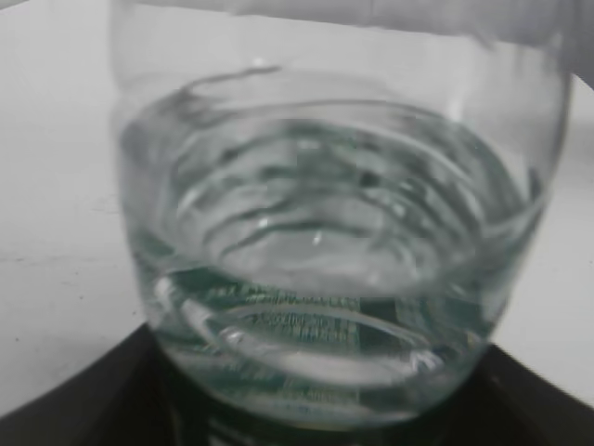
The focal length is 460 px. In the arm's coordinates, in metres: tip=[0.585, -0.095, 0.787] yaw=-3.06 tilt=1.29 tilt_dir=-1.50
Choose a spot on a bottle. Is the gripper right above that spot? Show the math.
Bottle: pixel (335, 250)
Where the gripper would land: (301, 397)
Offset right in the image ≈ 0.015 m
Offset up in the image ≈ 0.067 m
Image right, in the arm's axes = (cos(yaw), sin(yaw)) = (cos(-3.06), sin(-3.06)) = (-0.997, -0.082)
Image up, in the arm's axes = (-sin(yaw), cos(yaw)) = (0.082, -0.997)
Move = offset right × image right + offset up × image up = 0.015 × (-0.997, -0.082) + 0.067 × (0.082, -0.997) = (-0.009, -0.068) m
Goal = tip + move = (0.585, -0.095) + (-0.009, -0.068) = (0.576, -0.163) m
Distance to move = √((-0.009)² + (-0.068)²) = 0.069 m
Lined up (within 0.02 m)? 0.069 ≥ 0.02, so no
